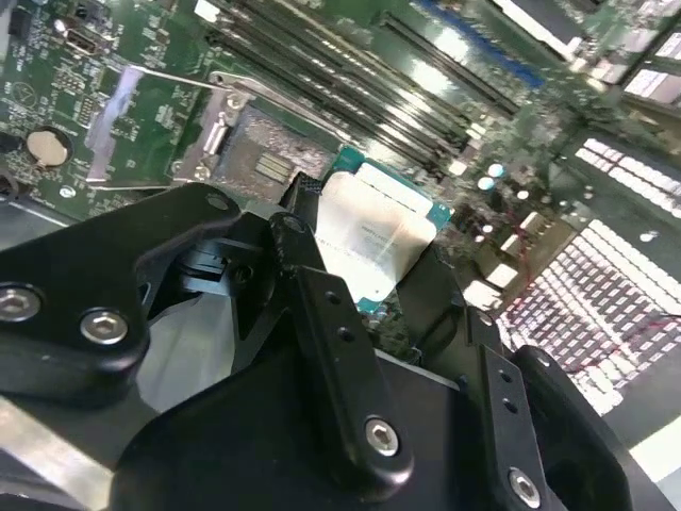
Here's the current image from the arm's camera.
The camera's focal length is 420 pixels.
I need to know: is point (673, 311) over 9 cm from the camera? yes
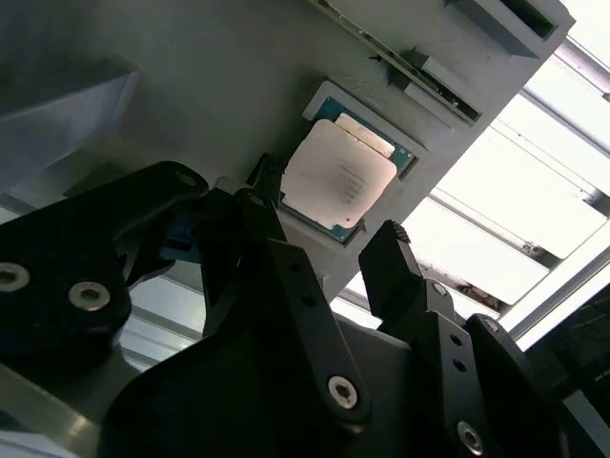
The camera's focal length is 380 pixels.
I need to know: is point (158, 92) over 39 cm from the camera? no
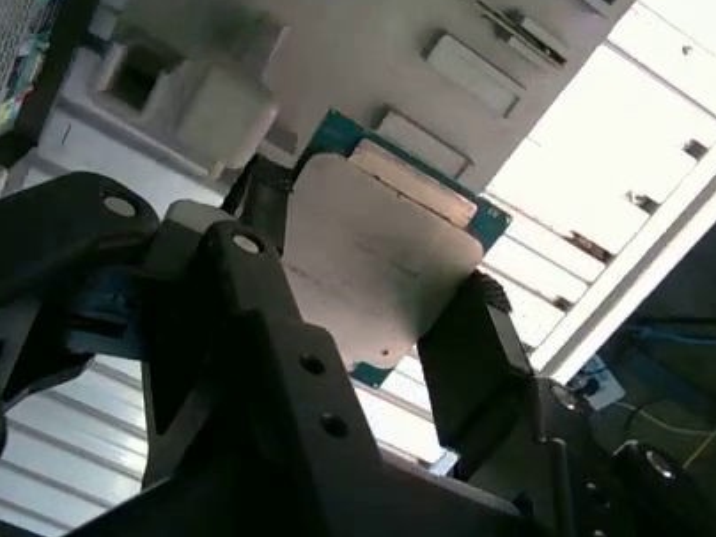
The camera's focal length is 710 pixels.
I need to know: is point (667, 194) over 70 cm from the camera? no
